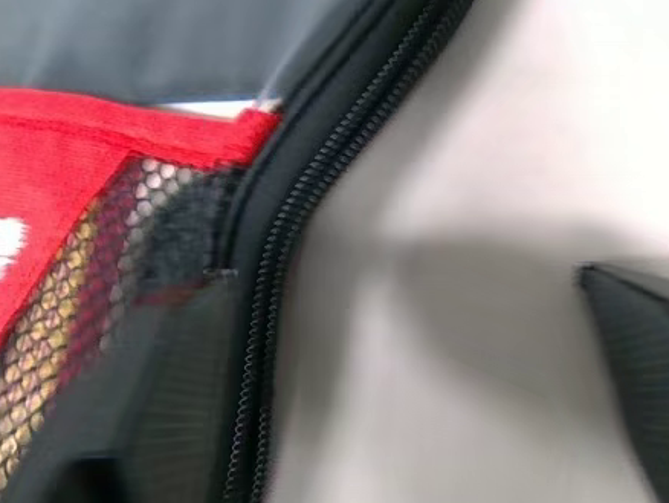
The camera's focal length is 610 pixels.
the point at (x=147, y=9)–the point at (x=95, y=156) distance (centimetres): 4
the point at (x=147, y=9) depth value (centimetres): 15
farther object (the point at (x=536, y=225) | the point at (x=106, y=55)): point at (x=106, y=55)
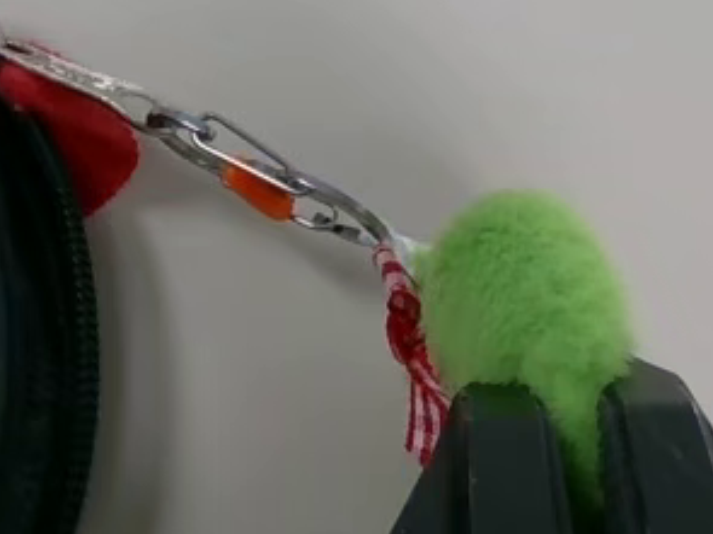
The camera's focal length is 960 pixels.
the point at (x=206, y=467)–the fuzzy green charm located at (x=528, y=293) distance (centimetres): 5
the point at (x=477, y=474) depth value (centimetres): 7
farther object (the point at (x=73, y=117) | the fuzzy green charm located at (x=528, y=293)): point at (x=73, y=117)
